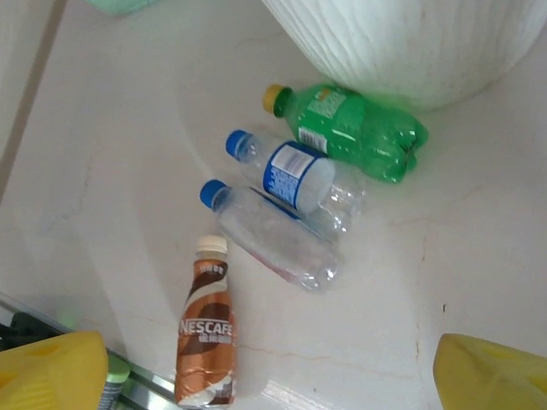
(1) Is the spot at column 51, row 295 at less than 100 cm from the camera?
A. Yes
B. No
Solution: A. Yes
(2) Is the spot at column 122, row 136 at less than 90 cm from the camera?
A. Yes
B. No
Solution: A. Yes
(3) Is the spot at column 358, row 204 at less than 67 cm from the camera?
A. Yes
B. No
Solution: A. Yes
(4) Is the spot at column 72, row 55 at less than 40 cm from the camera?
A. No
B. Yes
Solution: A. No
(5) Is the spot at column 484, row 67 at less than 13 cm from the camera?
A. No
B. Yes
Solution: A. No
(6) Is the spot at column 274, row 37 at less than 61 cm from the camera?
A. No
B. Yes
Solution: B. Yes
